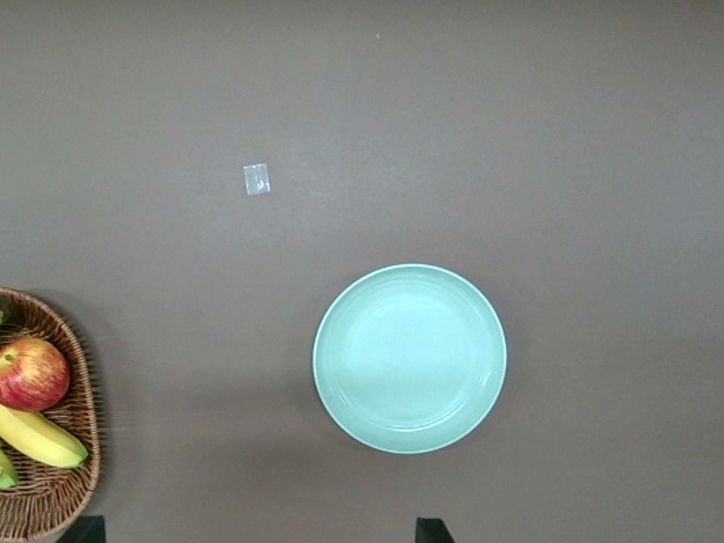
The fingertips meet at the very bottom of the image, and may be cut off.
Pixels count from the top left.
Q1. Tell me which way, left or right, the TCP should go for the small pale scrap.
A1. left

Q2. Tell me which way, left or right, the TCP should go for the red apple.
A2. left

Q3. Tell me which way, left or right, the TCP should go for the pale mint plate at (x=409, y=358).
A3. right

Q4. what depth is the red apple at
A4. 51.0 cm

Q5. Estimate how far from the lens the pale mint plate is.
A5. 55.7 cm

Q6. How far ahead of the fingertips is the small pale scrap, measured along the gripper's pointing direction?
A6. 39.8 cm

